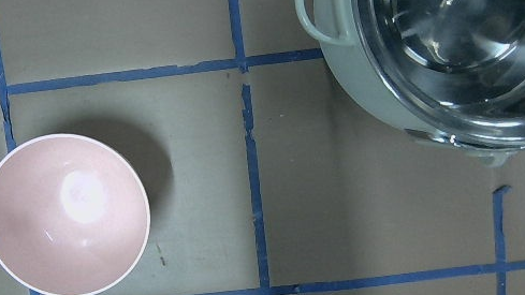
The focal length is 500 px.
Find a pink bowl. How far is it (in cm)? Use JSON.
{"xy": [67, 219], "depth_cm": 50.5}
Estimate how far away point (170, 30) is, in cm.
48.4
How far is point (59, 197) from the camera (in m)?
0.502
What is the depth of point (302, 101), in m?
0.490
